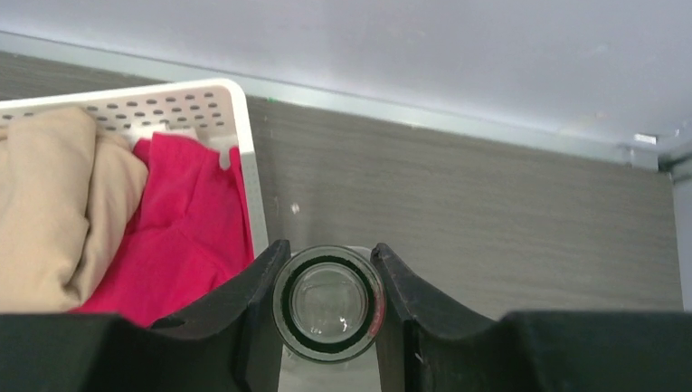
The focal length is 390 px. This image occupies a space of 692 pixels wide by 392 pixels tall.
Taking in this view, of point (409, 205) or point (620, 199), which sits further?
point (620, 199)

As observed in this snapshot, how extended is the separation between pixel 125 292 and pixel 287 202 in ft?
0.518

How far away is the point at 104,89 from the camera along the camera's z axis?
0.381 metres

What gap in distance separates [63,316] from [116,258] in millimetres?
261

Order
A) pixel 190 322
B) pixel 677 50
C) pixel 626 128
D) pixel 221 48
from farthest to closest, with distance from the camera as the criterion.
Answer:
pixel 626 128
pixel 221 48
pixel 677 50
pixel 190 322

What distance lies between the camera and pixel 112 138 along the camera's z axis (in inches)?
11.55

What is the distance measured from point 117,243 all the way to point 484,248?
31.3cm

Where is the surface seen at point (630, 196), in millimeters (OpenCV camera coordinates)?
(301, 1, 418)

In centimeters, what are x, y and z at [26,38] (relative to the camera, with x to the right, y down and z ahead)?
(-32.7, -16.1, 39.2)

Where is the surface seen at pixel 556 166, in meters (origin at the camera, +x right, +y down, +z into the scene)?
(0.222, -0.031, 0.417)

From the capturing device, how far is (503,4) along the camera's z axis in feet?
0.937

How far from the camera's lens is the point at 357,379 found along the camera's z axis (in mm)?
333

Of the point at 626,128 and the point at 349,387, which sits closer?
the point at 349,387

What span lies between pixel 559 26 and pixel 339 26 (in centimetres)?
17.0

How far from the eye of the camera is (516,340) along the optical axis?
37 millimetres

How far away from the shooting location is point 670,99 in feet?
1.177

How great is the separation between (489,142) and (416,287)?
13.89 inches

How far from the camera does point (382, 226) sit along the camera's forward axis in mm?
374

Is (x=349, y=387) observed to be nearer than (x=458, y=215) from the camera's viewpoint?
Yes

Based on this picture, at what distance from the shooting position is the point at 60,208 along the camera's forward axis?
22.8cm

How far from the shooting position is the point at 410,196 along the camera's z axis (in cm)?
38.6

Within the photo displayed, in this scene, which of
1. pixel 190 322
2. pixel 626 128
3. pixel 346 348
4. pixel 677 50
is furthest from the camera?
pixel 626 128

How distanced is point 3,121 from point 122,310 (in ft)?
0.579
